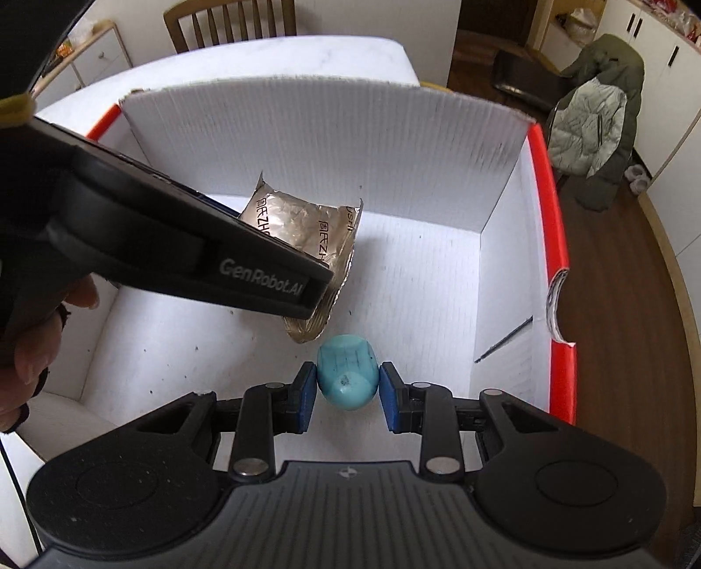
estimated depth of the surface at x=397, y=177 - 203 millimetres
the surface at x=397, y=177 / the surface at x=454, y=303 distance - 91 millimetres
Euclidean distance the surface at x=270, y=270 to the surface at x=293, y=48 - 459 millimetres
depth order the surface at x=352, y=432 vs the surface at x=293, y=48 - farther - the surface at x=293, y=48
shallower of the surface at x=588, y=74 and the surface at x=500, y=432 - the surface at x=500, y=432
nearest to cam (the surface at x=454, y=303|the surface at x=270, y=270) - the surface at x=270, y=270
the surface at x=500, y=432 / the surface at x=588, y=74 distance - 1391 millimetres
